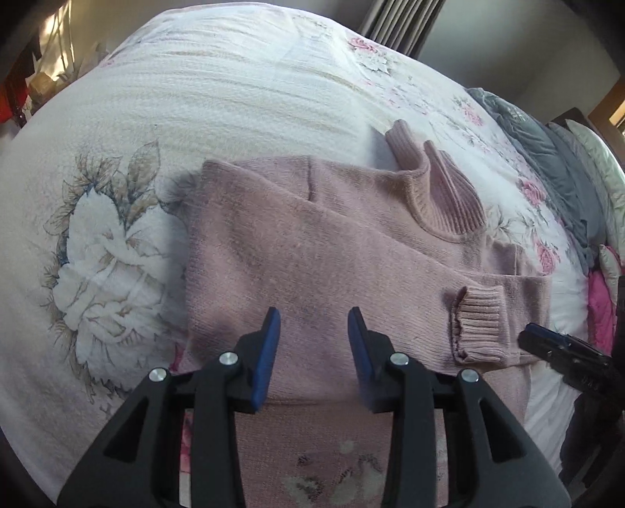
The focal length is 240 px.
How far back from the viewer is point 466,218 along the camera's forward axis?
0.26 meters

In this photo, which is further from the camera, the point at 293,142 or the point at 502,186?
the point at 502,186

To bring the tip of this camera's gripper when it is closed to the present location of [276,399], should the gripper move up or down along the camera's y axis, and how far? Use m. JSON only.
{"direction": "down", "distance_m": 0.055}

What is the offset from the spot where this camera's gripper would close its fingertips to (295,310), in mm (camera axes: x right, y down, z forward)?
(-12, -1, 17)

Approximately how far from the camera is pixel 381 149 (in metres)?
0.26

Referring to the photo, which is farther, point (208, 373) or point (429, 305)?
point (429, 305)

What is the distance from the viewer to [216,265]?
136 mm

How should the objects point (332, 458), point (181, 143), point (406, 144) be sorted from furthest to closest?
point (406, 144)
point (181, 143)
point (332, 458)

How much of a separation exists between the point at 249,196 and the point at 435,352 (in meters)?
0.20

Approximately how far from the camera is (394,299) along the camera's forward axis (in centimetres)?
17.7

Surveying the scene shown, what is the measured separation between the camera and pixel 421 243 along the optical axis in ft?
0.73

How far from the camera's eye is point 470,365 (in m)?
0.19

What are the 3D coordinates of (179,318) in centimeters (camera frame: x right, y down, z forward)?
(-8.9, 4.1, 13.8)

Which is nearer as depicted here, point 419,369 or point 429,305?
point 419,369

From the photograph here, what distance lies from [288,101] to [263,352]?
0.867 ft

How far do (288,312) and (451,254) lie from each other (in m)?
0.20

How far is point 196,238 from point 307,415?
0.14 metres

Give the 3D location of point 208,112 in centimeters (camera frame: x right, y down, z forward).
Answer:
(-10.6, -14.4, 19.2)

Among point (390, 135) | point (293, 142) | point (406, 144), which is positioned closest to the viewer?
point (293, 142)

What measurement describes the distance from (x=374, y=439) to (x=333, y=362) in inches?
3.34

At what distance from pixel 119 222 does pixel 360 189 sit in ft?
0.67

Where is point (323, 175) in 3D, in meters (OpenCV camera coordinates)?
(0.008, -0.067, 0.190)

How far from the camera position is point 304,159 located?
189mm

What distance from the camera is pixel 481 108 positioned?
1.910 ft

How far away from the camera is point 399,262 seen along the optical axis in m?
0.19

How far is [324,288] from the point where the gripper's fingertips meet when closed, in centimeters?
3.0

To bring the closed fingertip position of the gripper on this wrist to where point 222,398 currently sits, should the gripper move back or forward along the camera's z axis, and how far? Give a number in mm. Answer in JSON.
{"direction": "back", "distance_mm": 72}
